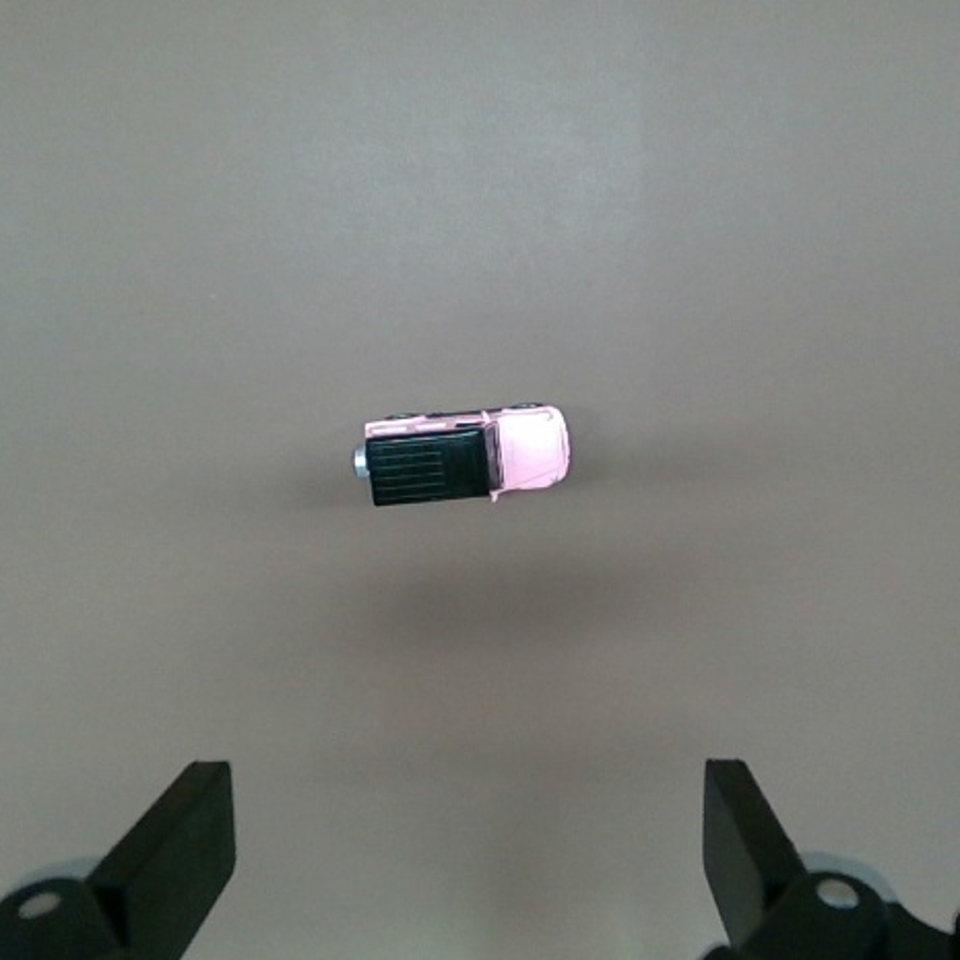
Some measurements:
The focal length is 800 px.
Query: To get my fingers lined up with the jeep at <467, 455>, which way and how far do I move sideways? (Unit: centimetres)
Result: I'd say 2.1 centimetres left.
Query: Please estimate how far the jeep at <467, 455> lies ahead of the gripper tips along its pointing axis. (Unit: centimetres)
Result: 31.5 centimetres from the fingertips.
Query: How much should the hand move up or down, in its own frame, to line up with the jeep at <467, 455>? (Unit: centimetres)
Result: It's 4.6 centimetres up in the gripper's frame.
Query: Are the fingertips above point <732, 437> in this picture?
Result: No.
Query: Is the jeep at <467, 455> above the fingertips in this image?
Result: Yes.
